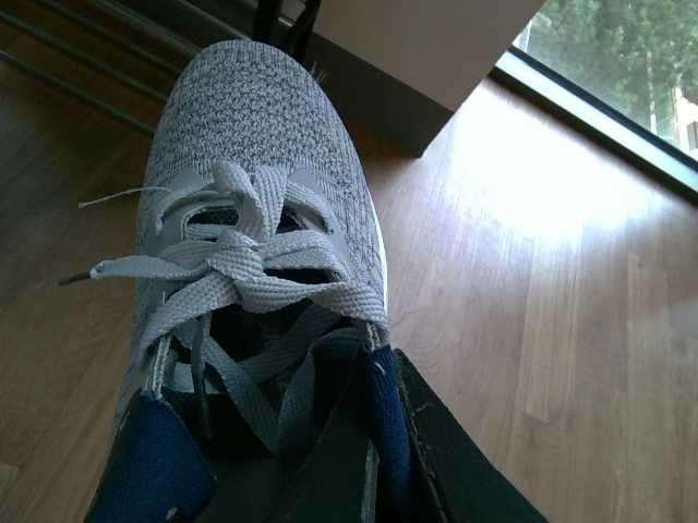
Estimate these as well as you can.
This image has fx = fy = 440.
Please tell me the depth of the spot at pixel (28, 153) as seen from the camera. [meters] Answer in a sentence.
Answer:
The estimated depth of the spot at pixel (28, 153) from the camera is 0.55 m.
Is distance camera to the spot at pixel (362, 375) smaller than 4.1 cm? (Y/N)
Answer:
N
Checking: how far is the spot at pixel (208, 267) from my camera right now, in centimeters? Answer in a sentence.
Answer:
Along the camera's viewing axis, the spot at pixel (208, 267) is 9 cm out.
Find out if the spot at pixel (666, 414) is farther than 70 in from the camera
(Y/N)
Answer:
N
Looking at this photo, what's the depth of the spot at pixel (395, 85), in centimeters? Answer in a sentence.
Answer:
The range from the camera to the spot at pixel (395, 85) is 70 cm.
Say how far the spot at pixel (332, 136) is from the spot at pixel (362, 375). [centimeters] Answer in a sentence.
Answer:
The segment joining the spot at pixel (332, 136) and the spot at pixel (362, 375) has a length of 12 cm.
